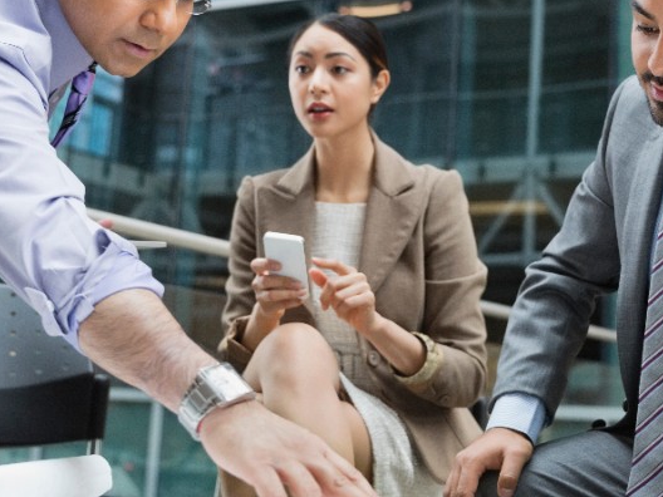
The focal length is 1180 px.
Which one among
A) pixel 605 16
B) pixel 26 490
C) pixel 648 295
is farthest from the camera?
pixel 605 16

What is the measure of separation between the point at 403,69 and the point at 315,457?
5.74 metres

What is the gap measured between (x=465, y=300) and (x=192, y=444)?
125 centimetres

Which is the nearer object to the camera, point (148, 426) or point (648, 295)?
point (648, 295)

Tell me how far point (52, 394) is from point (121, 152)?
533 cm

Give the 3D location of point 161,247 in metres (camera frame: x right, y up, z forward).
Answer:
(-0.46, 0.01, 3.32)

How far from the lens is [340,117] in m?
2.72

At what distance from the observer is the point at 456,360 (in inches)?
95.5

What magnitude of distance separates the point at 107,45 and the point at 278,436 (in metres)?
0.82

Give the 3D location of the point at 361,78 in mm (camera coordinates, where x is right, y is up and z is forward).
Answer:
(70, 400, 2772)

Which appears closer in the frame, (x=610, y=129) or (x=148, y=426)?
(x=610, y=129)

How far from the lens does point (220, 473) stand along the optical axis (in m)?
2.53

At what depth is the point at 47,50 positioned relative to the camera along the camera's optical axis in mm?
1431

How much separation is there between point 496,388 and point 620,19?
440cm

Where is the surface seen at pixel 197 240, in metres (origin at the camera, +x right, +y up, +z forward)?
(-0.35, 0.02, 3.22)

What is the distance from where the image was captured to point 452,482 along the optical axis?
1.77 metres

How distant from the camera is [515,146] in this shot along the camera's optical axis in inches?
244

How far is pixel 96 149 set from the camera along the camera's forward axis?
765cm

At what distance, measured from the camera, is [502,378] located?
6.11ft

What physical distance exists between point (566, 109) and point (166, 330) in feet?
17.0

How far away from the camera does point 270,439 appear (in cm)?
104

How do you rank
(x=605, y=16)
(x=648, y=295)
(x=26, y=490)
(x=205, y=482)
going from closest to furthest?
(x=26, y=490) < (x=648, y=295) < (x=205, y=482) < (x=605, y=16)

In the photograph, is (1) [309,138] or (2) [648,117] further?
(1) [309,138]
